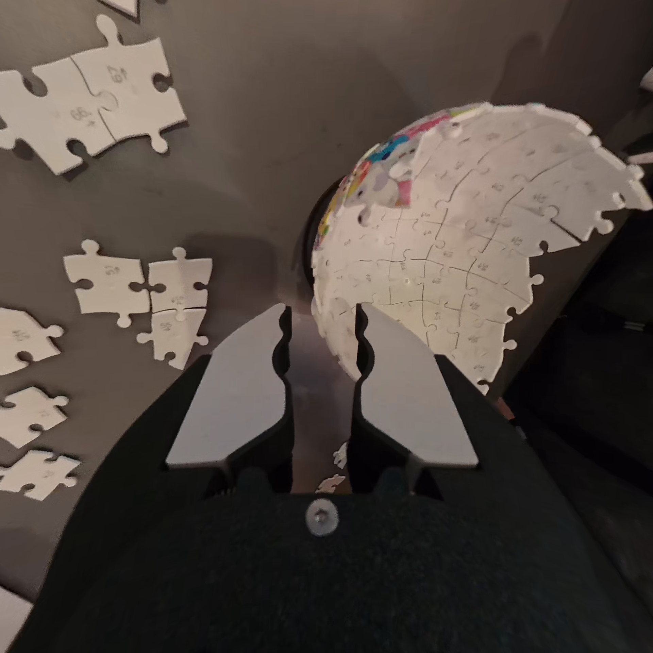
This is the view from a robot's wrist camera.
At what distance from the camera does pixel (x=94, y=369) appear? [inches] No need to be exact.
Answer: It's 6 inches away.
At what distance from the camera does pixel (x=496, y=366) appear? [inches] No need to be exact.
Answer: It's 6 inches away.
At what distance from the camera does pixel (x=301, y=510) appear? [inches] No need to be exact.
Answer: It's 2 inches away.
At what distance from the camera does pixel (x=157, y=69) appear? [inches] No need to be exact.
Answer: It's 4 inches away.
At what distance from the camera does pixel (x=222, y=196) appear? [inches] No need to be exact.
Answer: It's 5 inches away.
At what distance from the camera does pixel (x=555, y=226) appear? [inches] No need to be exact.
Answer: It's 5 inches away.
